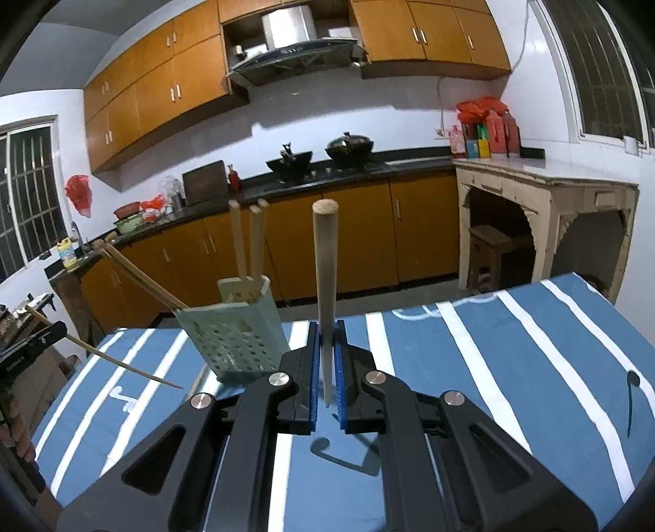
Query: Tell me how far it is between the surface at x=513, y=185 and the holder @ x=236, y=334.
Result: 97 cm
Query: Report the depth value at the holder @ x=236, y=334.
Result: 29 cm
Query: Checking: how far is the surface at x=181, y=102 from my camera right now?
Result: 128 cm
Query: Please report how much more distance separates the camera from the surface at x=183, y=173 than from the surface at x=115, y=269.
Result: 50 cm
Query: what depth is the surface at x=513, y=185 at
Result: 70 cm
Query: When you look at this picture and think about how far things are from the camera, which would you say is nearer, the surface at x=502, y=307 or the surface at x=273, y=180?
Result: the surface at x=502, y=307
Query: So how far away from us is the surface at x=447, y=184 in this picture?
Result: 128 cm
